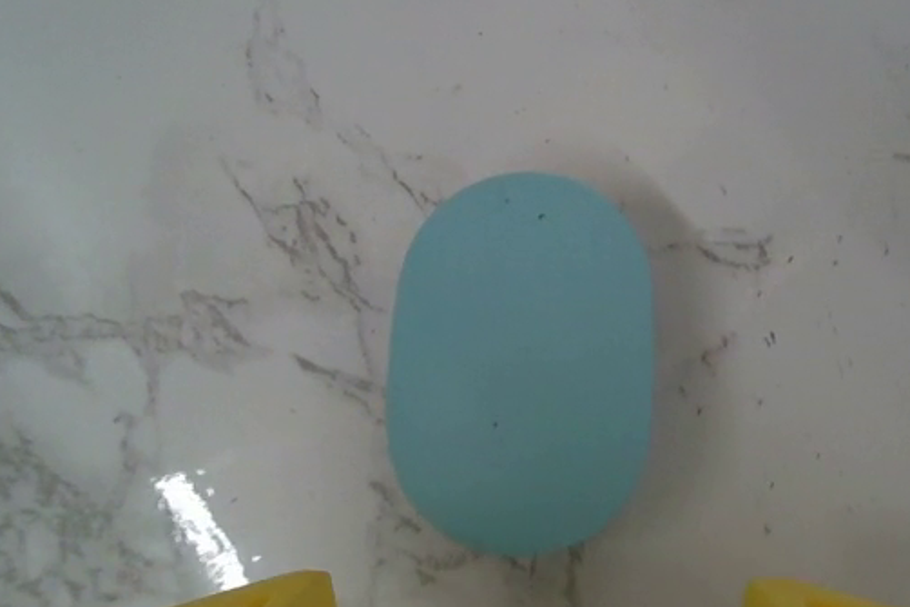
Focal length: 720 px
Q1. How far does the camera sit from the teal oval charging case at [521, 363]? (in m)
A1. 0.110 m.

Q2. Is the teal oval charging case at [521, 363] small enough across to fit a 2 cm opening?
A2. No.

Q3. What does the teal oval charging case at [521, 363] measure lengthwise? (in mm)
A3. 61 mm.

